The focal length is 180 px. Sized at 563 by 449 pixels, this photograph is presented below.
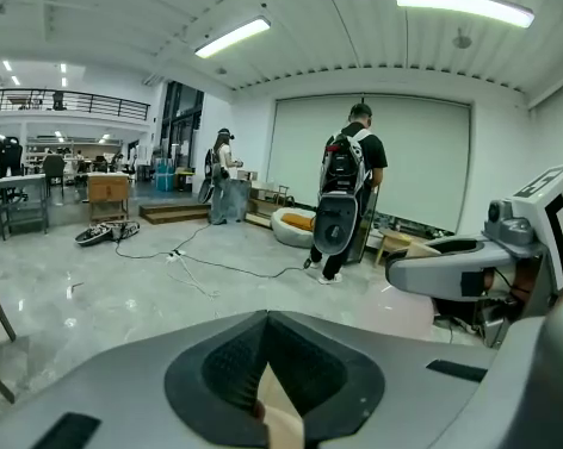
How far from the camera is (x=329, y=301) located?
1388mm

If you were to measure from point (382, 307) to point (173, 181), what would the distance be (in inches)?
222.78

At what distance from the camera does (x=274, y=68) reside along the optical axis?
2753mm

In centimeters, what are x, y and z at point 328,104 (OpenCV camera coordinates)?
(93.4, -229.0, 303.0)

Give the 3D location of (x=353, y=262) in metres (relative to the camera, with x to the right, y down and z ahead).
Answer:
(0.957, 0.502, 2.287)

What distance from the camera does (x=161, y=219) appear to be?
2620 millimetres

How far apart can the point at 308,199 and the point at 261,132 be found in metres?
1.80

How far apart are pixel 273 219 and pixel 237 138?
2.52m

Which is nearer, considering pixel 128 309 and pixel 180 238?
pixel 128 309

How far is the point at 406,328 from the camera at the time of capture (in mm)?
1120

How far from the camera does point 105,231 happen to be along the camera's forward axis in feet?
5.11

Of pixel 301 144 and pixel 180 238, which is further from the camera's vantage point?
pixel 301 144

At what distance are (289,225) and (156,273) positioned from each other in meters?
1.81

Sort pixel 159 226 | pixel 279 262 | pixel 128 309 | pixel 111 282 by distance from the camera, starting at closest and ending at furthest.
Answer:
pixel 128 309 → pixel 111 282 → pixel 279 262 → pixel 159 226

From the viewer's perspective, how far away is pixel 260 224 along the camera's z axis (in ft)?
11.11

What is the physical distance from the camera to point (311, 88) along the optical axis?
2890 mm

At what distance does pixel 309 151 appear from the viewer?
3.35 meters

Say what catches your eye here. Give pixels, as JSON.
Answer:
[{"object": "thin tan wall", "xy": [284, 431]}]
